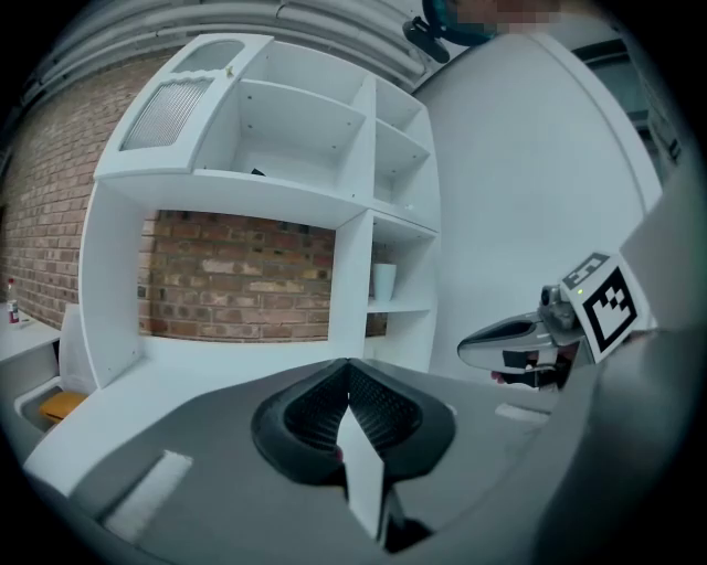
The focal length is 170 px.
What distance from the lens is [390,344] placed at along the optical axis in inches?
27.15

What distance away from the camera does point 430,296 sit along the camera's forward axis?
21.00 inches

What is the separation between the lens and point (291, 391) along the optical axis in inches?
2.58

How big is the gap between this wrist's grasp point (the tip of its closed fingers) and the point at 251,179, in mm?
370

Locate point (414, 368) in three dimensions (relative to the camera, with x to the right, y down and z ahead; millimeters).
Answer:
(235, 329, 560)

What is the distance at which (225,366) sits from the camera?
0.440 m

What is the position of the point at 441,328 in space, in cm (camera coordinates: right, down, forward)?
(49.1, 26.4, 83.4)

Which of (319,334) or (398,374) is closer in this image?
(398,374)

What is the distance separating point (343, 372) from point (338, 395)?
0.050 ft

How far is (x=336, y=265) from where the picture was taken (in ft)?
1.899

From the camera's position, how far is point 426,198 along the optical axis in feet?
1.805

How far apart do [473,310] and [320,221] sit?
776 millimetres

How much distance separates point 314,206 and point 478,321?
32.66 inches

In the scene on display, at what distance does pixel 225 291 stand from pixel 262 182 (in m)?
0.426

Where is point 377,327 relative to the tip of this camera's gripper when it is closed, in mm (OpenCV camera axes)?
(118, 182, 702)

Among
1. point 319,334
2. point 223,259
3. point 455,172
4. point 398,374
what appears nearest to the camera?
point 398,374

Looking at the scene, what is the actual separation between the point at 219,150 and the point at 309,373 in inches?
22.38

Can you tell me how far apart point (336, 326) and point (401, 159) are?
699 millimetres

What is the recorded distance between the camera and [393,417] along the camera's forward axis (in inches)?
2.58

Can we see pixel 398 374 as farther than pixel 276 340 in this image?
No

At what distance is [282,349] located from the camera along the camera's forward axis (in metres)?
0.531

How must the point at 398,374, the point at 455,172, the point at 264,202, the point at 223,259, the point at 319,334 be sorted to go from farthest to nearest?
1. the point at 455,172
2. the point at 319,334
3. the point at 223,259
4. the point at 264,202
5. the point at 398,374

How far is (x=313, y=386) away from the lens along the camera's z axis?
2.85 inches

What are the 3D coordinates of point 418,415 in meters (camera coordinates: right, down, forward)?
(0.026, 0.053, 0.052)

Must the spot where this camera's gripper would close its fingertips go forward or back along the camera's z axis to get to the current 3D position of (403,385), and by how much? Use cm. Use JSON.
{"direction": "back", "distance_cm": 3.9}

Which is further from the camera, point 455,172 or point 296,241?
point 455,172

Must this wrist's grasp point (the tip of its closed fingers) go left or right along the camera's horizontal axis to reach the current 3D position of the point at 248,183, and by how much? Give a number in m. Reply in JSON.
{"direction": "left", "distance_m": 0.225}
